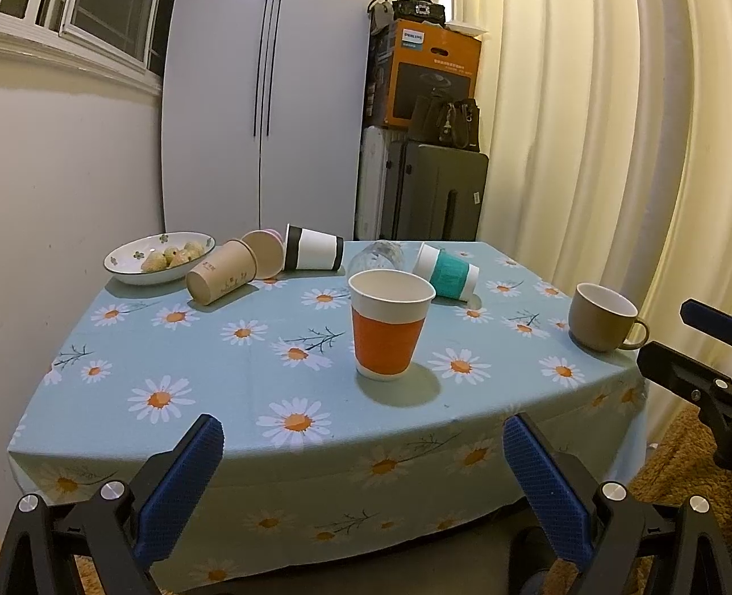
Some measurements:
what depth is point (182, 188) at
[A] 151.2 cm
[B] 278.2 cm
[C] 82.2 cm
A
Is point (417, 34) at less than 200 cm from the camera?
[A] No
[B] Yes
B
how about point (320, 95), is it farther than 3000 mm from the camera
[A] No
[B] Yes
A
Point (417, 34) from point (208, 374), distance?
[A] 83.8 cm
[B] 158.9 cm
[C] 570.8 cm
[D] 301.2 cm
B
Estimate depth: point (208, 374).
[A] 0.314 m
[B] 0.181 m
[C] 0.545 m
A
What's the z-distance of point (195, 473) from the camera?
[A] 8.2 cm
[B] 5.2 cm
A
